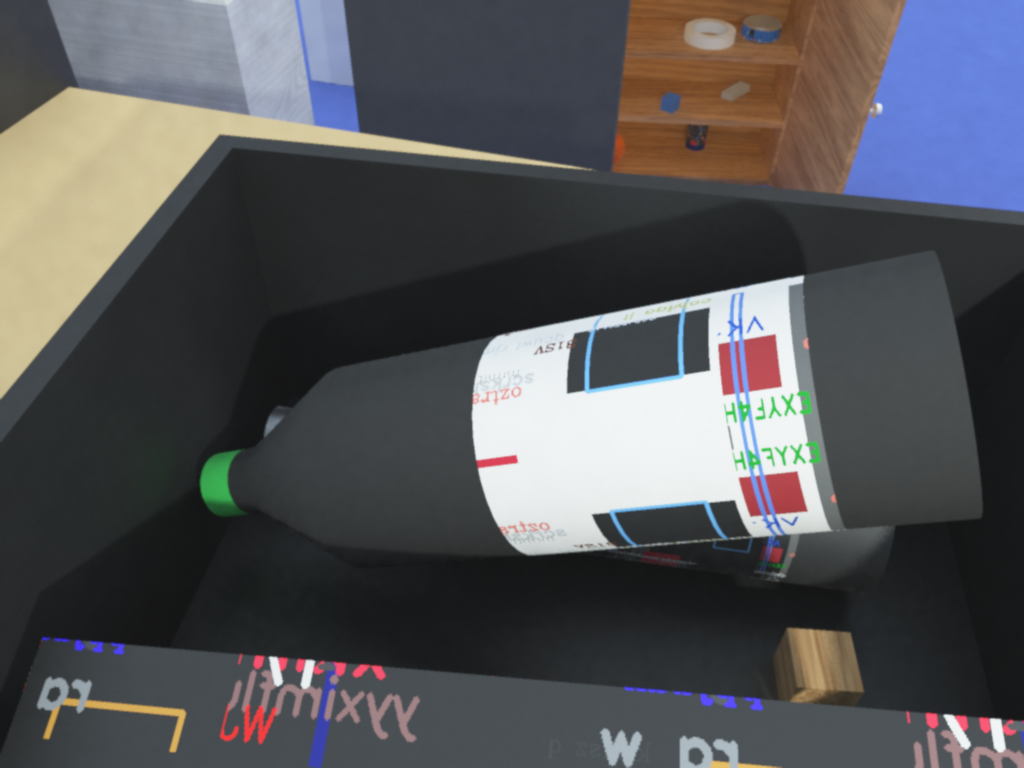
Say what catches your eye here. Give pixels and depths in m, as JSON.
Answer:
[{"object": "cube", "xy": [817, 668], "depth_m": 0.368}]

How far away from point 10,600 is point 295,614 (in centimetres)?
15.0

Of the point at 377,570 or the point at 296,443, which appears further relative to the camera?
the point at 377,570

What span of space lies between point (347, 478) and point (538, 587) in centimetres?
14.5

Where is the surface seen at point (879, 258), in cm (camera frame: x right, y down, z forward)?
(16.7, -5.7, 38.8)

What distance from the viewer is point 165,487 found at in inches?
14.88

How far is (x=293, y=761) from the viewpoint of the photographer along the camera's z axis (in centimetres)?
24.1

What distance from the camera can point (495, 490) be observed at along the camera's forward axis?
0.300 m

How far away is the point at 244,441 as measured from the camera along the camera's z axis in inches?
18.00

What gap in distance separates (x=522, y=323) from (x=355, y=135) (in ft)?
1.267

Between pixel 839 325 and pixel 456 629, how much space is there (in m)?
0.239

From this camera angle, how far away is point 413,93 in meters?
1.764

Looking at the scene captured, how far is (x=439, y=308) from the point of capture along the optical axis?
0.451 metres

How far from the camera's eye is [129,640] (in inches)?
14.30

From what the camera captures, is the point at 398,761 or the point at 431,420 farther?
the point at 431,420

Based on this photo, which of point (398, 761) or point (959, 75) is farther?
point (959, 75)

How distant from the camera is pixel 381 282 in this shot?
44.5cm

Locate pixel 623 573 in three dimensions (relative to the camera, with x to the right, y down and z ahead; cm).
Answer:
(5.7, 9.6, 43.3)
